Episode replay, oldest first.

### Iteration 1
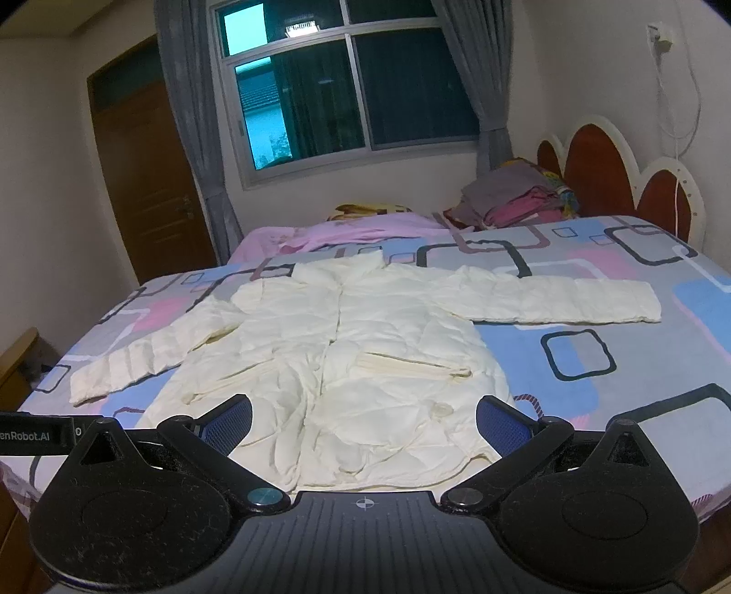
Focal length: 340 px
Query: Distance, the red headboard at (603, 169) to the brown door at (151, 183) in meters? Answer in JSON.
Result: {"value_m": 2.86}
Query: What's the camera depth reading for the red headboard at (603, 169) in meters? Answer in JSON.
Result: {"value_m": 1.24}

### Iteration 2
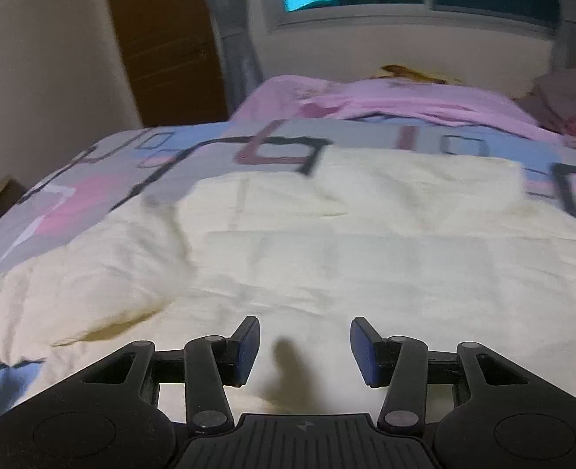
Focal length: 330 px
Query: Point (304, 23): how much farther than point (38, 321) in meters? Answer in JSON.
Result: {"value_m": 1.28}
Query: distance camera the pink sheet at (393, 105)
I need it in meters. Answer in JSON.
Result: {"value_m": 0.61}
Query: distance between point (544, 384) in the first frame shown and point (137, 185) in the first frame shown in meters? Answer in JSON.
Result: {"value_m": 2.77}

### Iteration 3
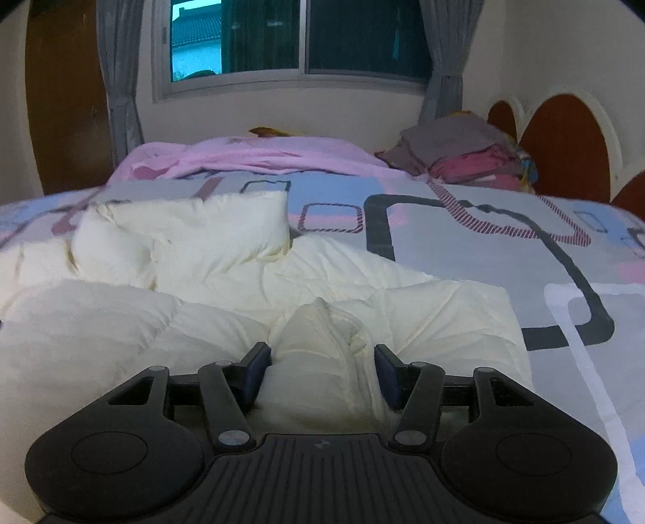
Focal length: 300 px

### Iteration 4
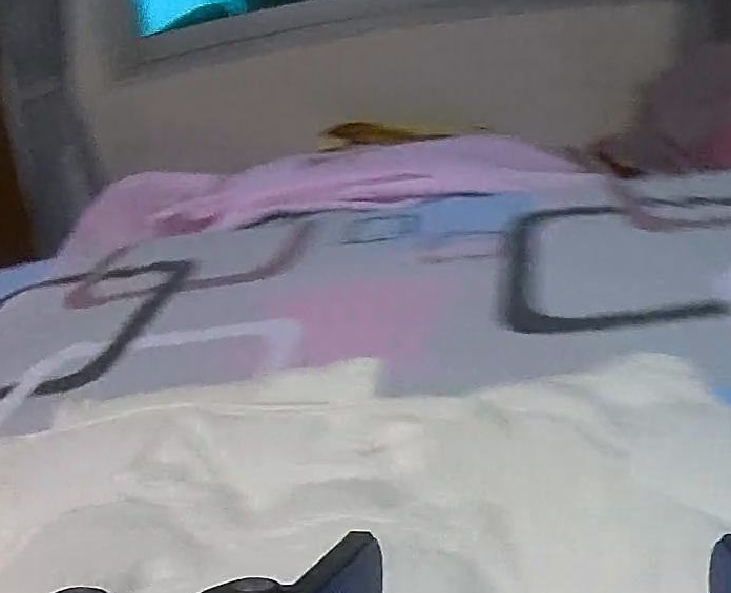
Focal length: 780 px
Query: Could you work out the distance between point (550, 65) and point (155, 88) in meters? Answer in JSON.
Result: {"value_m": 1.10}
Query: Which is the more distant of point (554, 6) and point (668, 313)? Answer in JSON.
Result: {"value": "point (554, 6)"}
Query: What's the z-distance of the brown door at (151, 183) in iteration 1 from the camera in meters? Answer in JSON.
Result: {"value_m": 2.03}
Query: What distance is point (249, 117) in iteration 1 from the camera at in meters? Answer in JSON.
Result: {"value_m": 1.94}
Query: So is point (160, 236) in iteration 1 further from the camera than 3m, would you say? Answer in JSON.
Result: {"value": false}
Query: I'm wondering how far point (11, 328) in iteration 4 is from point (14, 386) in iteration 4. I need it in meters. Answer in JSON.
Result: {"value_m": 0.14}
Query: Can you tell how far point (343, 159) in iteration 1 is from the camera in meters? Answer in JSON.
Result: {"value_m": 2.07}
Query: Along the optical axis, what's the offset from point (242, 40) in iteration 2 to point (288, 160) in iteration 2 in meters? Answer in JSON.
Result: {"value_m": -1.15}
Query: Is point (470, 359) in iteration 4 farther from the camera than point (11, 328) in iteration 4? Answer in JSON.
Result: {"value": false}
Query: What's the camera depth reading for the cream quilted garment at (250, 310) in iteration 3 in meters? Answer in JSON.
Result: {"value_m": 0.16}
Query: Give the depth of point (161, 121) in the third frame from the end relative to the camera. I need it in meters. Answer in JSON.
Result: {"value_m": 2.18}
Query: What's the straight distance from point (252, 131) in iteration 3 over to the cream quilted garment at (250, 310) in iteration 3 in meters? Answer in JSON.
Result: {"value_m": 1.39}
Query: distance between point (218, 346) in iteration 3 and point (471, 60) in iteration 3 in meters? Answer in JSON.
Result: {"value_m": 1.99}
